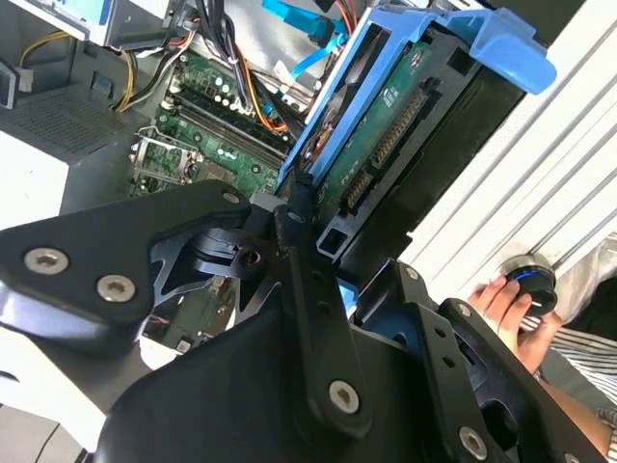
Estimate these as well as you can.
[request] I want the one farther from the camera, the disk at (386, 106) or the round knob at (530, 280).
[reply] The round knob
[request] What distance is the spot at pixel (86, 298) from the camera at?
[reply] 6.5 cm
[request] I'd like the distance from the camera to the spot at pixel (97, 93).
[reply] 43.2 cm
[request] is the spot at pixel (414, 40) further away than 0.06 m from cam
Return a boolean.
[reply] True
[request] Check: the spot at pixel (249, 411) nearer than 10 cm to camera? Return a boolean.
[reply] True
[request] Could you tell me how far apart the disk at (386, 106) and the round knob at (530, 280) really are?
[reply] 43.4 cm
